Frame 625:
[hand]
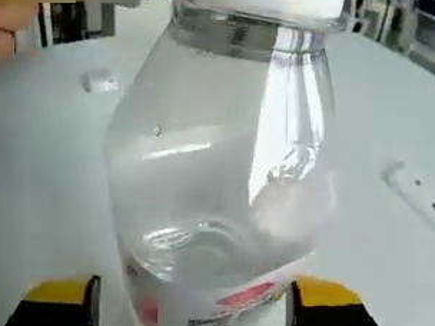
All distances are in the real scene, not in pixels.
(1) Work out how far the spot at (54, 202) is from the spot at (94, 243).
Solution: 0.049 metres
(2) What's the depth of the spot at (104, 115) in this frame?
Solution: 0.289 metres
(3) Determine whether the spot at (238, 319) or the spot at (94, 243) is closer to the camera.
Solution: the spot at (238, 319)
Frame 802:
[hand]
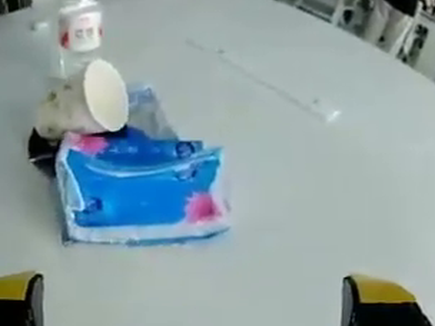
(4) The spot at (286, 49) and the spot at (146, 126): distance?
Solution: 0.422 metres
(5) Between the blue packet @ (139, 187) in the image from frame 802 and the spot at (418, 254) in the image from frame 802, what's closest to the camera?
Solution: the blue packet @ (139, 187) in the image from frame 802
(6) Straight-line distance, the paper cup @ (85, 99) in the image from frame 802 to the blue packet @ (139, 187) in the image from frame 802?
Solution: 0.088 metres
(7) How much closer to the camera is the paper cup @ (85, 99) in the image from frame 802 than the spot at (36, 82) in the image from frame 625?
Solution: 0.093 metres
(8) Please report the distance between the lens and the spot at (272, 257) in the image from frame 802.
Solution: 0.253 metres
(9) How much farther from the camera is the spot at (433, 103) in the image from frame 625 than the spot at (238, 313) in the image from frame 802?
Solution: 0.269 metres
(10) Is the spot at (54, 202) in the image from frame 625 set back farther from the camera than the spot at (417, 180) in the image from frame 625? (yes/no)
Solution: no
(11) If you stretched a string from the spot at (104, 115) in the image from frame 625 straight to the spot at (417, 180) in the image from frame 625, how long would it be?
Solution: 0.342 metres
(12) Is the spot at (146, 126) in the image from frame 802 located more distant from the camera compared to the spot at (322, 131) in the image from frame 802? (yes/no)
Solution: no
